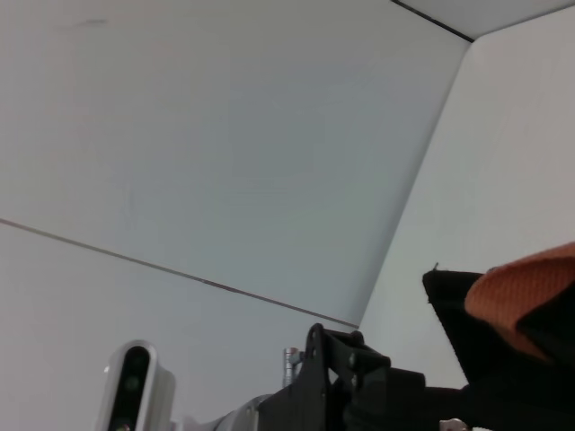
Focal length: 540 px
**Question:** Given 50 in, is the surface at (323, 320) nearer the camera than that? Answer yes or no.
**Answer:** Yes.

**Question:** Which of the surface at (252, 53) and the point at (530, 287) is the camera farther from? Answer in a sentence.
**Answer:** The more distant is the surface at (252, 53).

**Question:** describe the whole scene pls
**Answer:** Most of the frame is blank, pale grey-white panels split by thin dark seams, seen at a tilt. Black mechanical parts come in along the bottom right next to an orange ribbed piece. A white rounded device with a dark front panel pokes up at the bottom left.

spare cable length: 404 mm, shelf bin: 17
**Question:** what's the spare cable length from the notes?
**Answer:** 404 mm

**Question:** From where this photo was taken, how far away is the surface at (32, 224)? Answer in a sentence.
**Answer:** I'd estimate 26.2 in.

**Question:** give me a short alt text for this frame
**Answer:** Tilted view of pale panels with black hardware and an orange ribbed piece at the lower right.

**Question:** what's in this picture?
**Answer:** A tilted view of plain pale wall or ceiling panels, with black hardware, a white rounded device and an orange ribbed piece along the lower edge.

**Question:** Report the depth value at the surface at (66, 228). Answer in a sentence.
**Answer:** The surface at (66, 228) sits about 26.6 in away.

